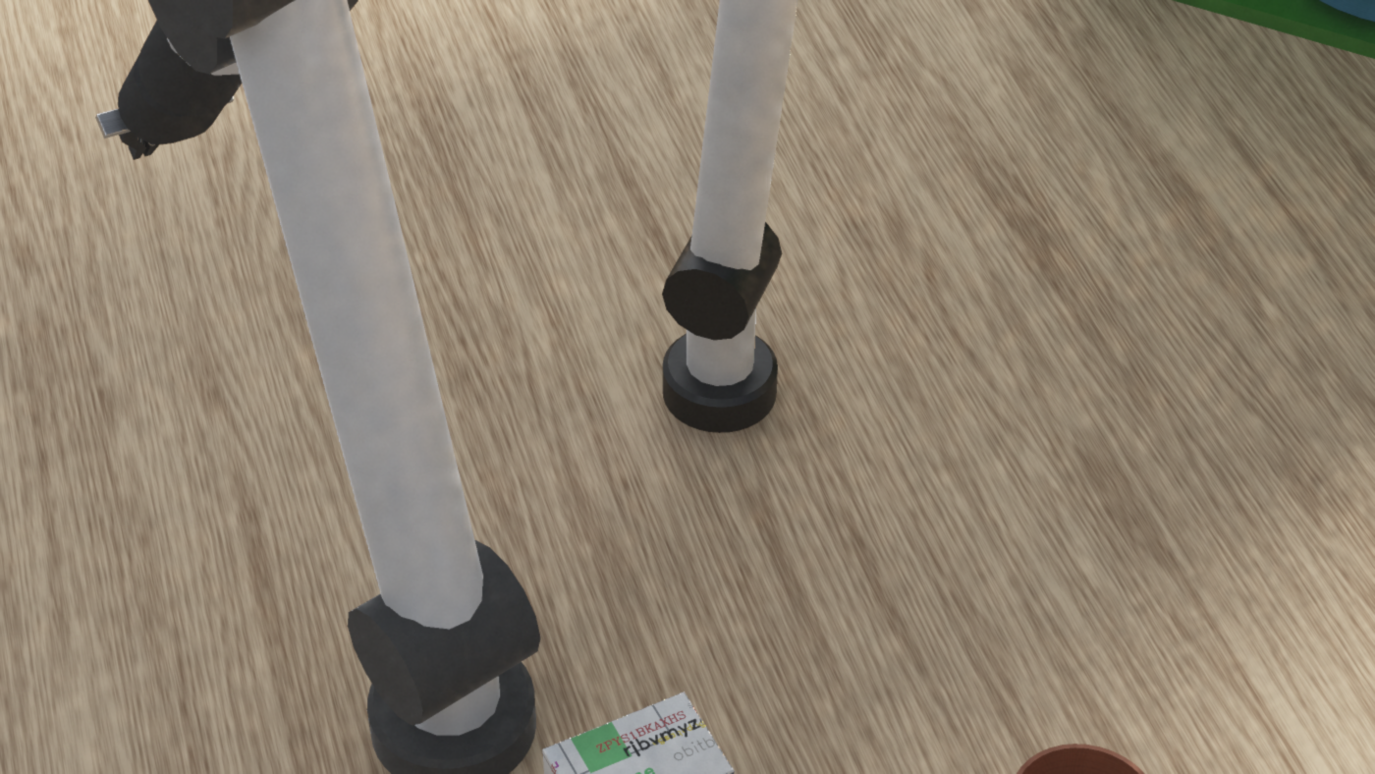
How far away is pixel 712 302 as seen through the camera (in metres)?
1.621

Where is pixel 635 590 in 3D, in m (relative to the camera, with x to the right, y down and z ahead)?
(-0.036, 0.140, 1.603)

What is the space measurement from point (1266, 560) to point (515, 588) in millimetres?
547

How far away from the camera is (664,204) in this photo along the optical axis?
188.9 centimetres

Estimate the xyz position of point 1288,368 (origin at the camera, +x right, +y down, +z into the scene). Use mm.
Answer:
(455, -14, 1761)

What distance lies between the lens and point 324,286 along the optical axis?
1.265 m

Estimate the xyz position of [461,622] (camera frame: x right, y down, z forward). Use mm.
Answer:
(-137, 143, 1410)

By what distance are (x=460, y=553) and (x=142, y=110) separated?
323 mm

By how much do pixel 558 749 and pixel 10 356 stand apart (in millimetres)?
671

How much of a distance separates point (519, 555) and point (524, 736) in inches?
6.87

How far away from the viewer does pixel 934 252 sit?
1.851m

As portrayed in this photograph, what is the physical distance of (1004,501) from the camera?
166.4 cm

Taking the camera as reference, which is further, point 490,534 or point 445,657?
point 490,534

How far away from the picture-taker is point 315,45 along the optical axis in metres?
1.185

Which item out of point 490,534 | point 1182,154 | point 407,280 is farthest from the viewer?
point 1182,154

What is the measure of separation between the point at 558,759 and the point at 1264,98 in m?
1.004

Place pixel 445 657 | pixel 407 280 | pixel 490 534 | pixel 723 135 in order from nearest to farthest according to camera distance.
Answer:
pixel 407 280 < pixel 445 657 < pixel 723 135 < pixel 490 534

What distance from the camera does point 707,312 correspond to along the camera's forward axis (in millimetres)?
1630

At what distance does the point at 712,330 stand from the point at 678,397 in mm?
77

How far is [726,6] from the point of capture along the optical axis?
1.461 meters

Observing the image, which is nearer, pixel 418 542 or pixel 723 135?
pixel 418 542

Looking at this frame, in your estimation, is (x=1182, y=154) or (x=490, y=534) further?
(x=1182, y=154)

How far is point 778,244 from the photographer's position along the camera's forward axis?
1.656 meters
